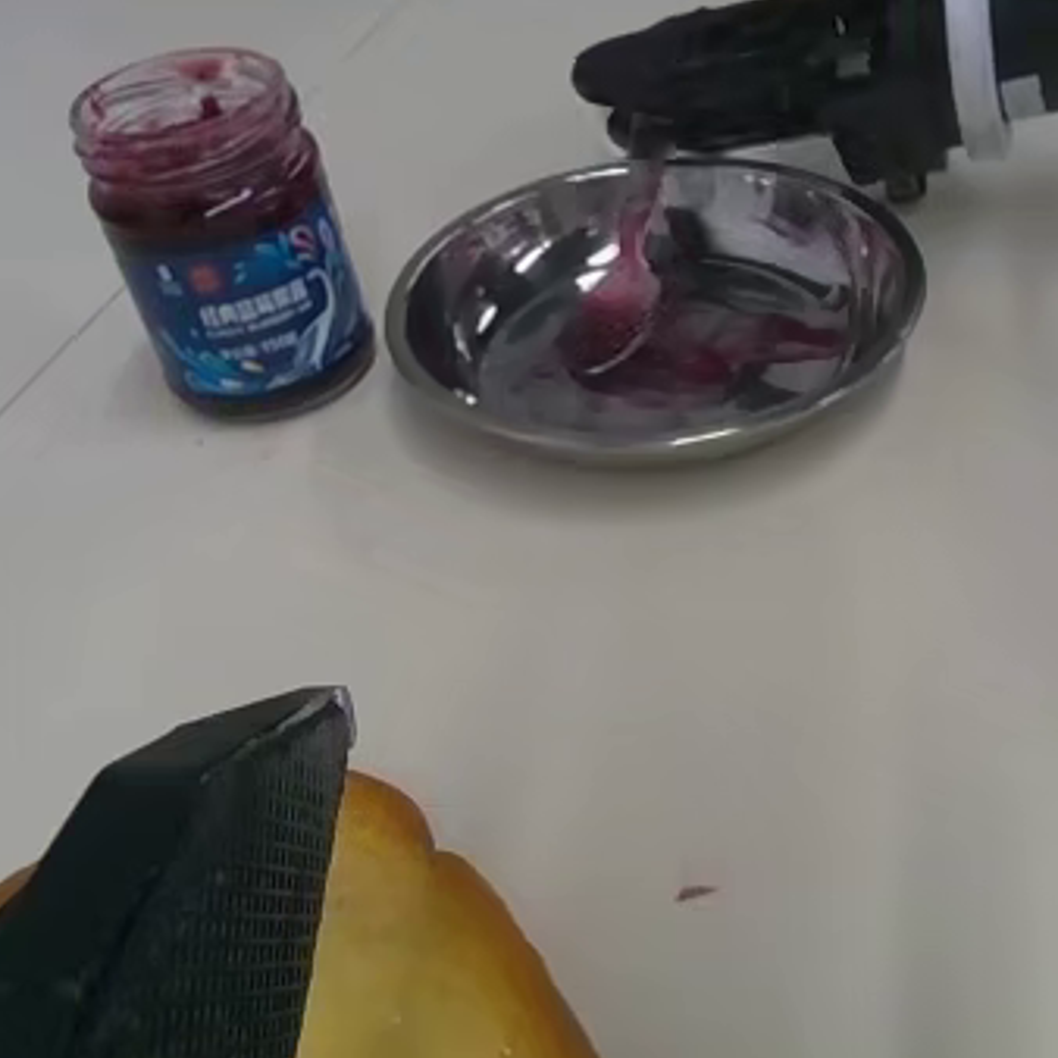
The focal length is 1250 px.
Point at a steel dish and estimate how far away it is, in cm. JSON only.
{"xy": [458, 380], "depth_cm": 32.0}
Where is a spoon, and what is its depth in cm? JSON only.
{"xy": [630, 283], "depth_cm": 35.2}
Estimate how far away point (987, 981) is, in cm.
20.3
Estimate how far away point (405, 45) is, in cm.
50.7
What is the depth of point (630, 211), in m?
0.359
